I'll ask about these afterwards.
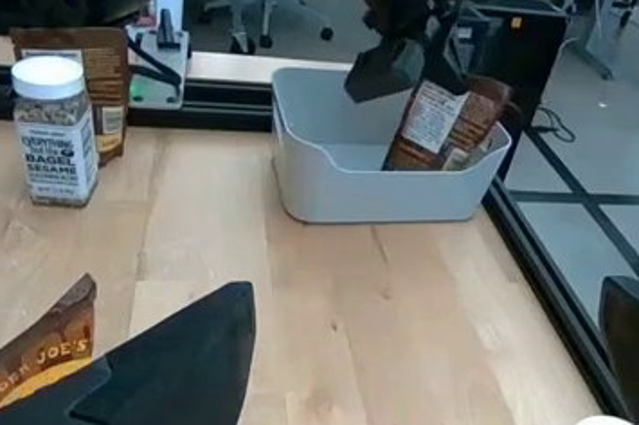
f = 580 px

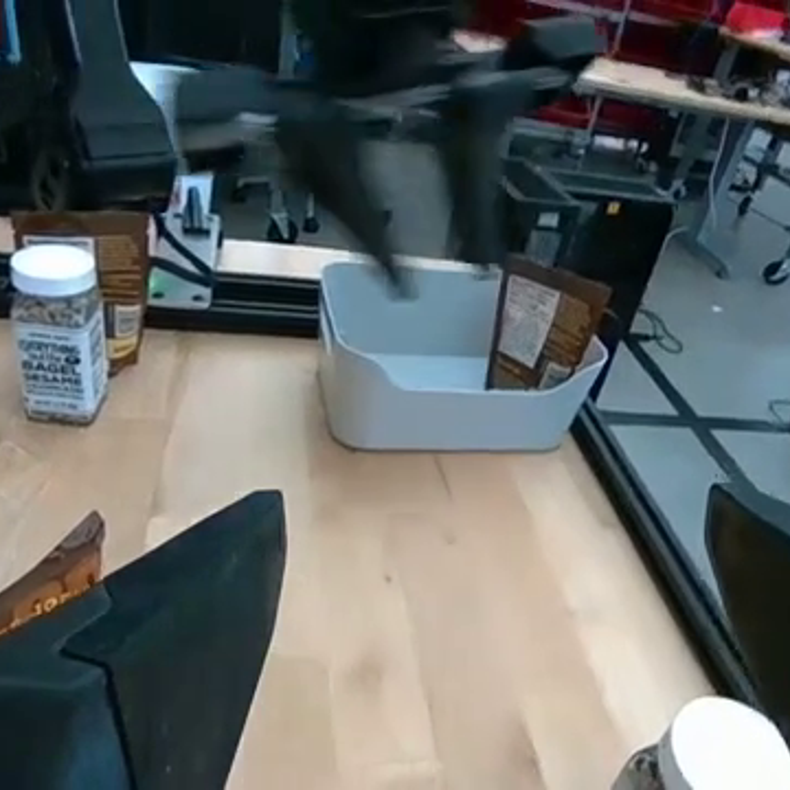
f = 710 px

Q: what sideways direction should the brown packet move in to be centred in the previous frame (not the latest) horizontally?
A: Right.
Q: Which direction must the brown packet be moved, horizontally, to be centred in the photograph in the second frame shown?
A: Left.
